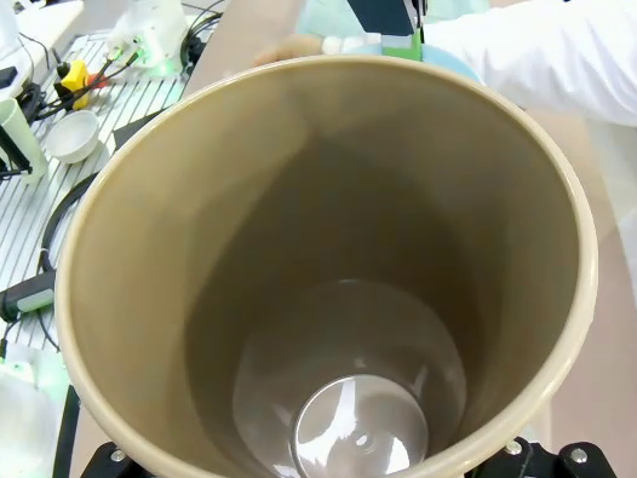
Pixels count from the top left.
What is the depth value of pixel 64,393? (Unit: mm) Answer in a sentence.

The distance between the lens and pixel 64,393 is 515 millimeters.

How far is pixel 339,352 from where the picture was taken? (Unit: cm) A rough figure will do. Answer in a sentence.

The z-distance from the camera to pixel 339,352 is 17 centimeters.

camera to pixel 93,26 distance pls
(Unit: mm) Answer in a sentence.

Measured from the camera, pixel 93,26 is 2321 millimeters away.

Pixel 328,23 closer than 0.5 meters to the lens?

nope

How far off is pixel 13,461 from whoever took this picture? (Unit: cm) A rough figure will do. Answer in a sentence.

Along the camera's viewing axis, pixel 13,461 is 43 centimeters out.

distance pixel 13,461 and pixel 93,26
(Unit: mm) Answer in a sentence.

The distance separating pixel 13,461 and pixel 93,26 is roughly 2718 millimeters.

